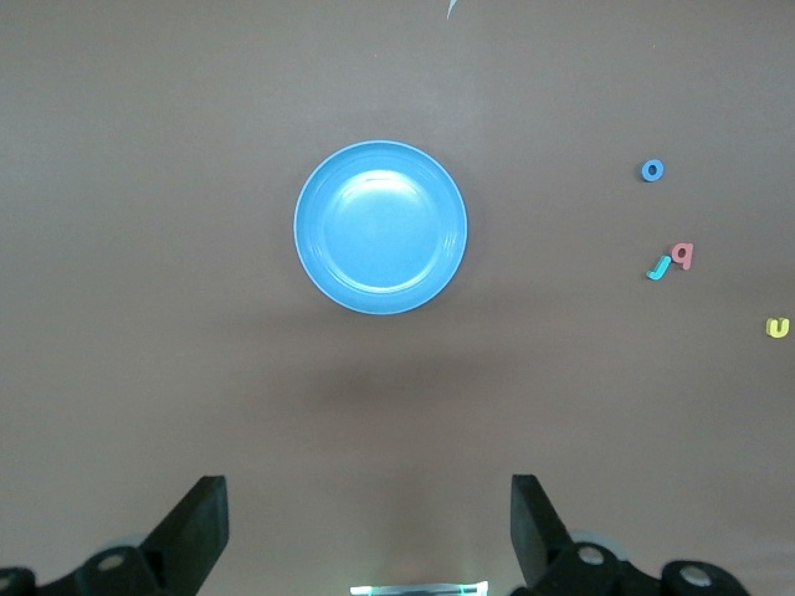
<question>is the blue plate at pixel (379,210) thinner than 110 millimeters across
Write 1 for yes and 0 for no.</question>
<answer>0</answer>
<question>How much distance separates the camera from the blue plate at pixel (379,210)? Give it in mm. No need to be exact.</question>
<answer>The camera is separated from the blue plate at pixel (379,210) by 562 millimeters.</answer>
